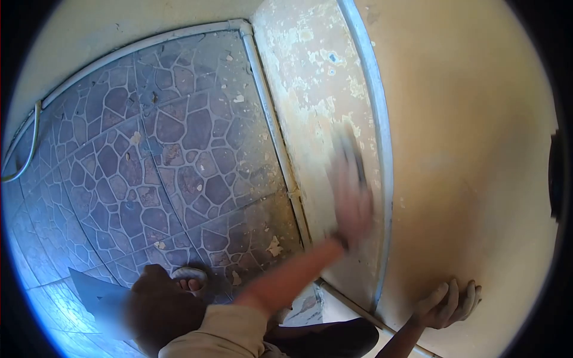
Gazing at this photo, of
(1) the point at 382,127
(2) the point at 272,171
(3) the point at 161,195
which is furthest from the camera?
(2) the point at 272,171

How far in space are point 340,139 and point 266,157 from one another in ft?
0.718

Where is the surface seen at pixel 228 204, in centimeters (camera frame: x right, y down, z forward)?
(-13.3, 6.9, 43.3)

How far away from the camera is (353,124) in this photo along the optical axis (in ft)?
0.864

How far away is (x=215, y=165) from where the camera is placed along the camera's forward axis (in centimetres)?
40.4

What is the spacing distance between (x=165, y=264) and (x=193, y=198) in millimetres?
207

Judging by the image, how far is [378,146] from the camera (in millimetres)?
243

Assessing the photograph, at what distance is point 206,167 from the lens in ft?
1.283

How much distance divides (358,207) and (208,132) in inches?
13.41

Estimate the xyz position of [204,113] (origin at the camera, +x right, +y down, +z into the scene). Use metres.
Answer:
(-0.174, -0.138, 0.366)

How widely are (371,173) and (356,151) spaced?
0.141 feet

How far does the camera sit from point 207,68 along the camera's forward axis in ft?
1.128

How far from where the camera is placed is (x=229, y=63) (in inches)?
14.37

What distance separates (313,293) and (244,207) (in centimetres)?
52.4

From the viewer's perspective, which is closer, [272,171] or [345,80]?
[345,80]

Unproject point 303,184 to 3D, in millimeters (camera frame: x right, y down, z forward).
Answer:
(54, 21, 462)

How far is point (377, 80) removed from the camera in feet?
0.685

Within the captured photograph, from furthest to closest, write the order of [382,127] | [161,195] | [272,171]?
[272,171], [161,195], [382,127]

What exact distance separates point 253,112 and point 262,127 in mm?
44

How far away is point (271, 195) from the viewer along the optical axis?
485mm

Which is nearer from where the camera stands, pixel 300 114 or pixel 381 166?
pixel 381 166

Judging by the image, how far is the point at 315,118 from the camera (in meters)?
0.327

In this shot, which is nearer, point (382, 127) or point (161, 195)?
point (382, 127)
